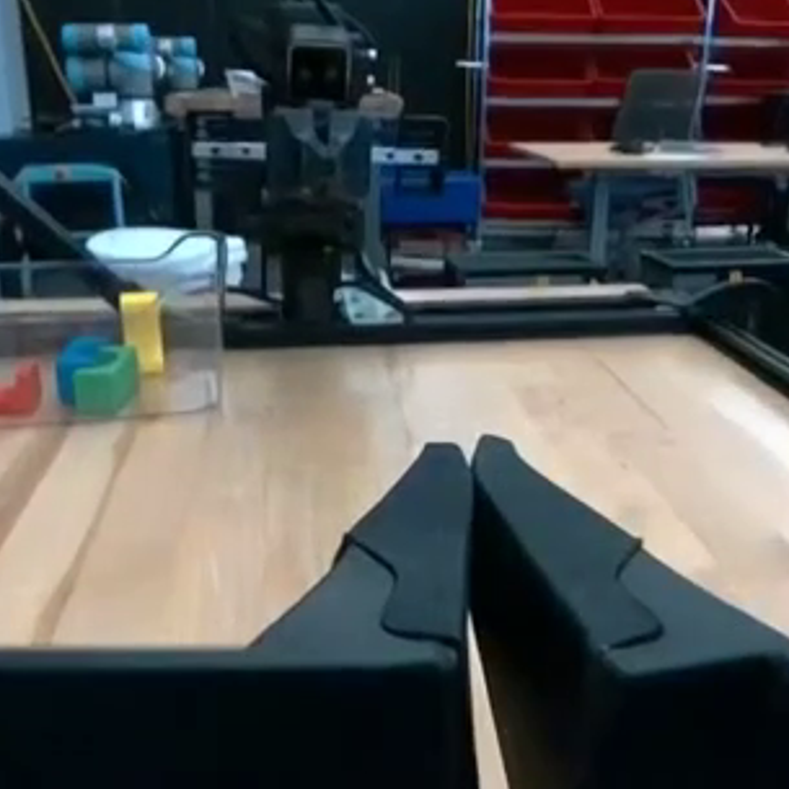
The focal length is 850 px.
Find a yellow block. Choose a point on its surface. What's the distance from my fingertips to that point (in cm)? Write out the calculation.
Where the fingertips would meet: pixel (472, 472), depth ≈ 10.9 cm
Yellow block: pixel (138, 303), depth ≈ 59.7 cm
Forward = object depth - fingertip depth = 59.7 - 10.9 = 48.8 cm
Right of the fingertips ≈ -18.9 cm
Down from the fingertips ≈ -3.6 cm
Distance = √(forward² + right² + down²) = √(48.8² + (-18.9)² + (-3.6)²) = 52.5 cm
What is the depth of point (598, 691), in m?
0.059
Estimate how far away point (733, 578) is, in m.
0.422
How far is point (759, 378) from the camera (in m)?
0.689
